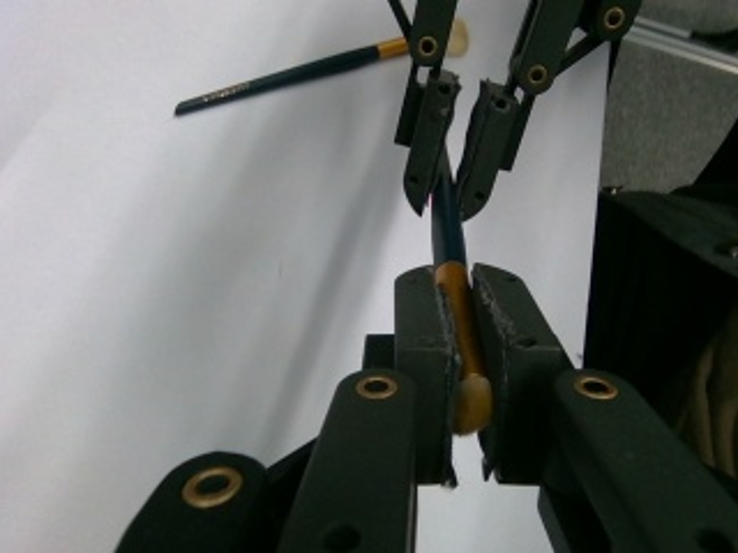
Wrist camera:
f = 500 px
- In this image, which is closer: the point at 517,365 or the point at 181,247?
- the point at 517,365
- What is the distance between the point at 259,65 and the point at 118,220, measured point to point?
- 10.8 cm
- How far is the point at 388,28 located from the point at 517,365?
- 25.8 cm
